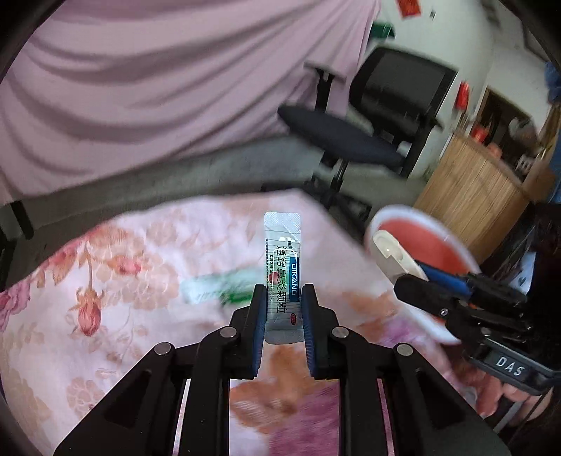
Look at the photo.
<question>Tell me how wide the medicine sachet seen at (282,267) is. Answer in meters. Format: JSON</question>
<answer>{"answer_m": 0.019}</answer>
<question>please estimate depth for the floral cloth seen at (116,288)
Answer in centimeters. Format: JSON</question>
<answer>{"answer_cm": 14.0}</answer>
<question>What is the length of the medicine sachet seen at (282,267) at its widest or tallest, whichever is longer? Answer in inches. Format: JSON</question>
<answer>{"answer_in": 3.1}</answer>
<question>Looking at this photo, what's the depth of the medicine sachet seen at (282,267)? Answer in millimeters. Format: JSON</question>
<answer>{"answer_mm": 125}</answer>
